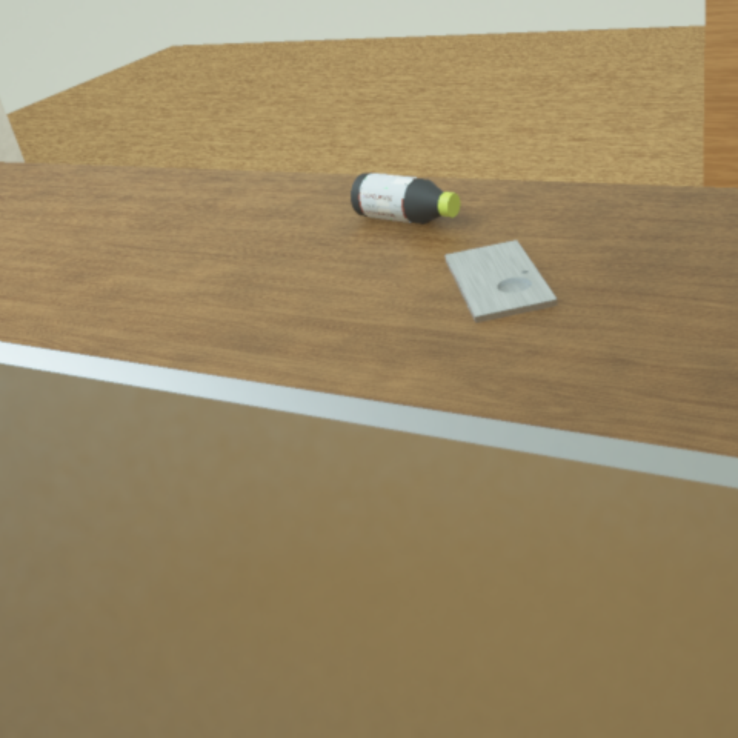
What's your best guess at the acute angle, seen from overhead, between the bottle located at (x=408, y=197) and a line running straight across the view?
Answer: 38°
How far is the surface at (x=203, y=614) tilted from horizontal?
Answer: 90°
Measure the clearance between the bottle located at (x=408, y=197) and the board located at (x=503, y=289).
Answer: 9 cm
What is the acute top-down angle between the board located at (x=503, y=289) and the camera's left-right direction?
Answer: 83°
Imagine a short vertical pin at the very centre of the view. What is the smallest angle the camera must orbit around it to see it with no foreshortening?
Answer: 30°
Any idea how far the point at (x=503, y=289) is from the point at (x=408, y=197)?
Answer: 23 cm
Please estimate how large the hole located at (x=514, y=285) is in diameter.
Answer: 4 cm
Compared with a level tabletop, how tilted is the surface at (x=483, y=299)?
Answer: 0°
